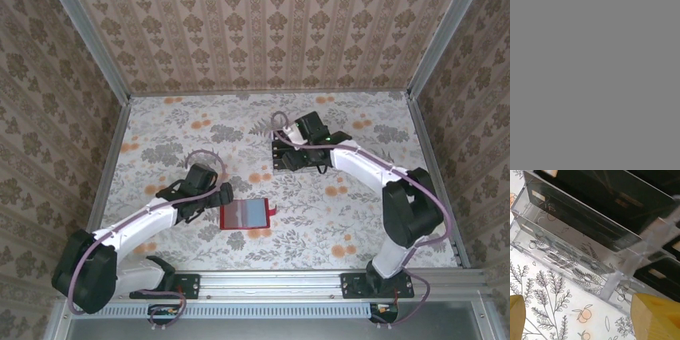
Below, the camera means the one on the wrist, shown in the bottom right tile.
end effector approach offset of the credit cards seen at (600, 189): 5.2 cm.
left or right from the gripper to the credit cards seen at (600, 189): Right.
